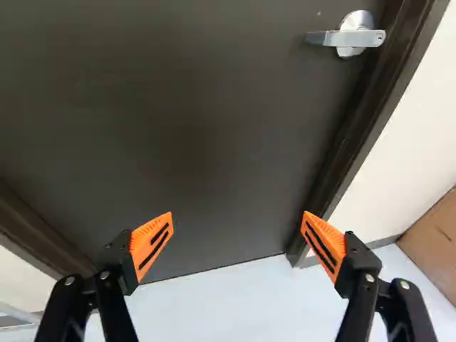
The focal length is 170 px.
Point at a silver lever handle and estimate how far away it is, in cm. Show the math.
Position in the image: (355, 38)
Endpoints: (305, 36), (384, 38)
Span in pixels = sqrt((384 - 305)^2 + (38 - 36)^2) = 79 px
Physical span ≈ 14.3 cm
Distance from the camera = focal length * physical span / span in pixels = 170 * 14.3 / 79 = 30.8 cm
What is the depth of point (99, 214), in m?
0.54
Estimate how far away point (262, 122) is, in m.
0.44
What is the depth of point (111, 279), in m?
0.10
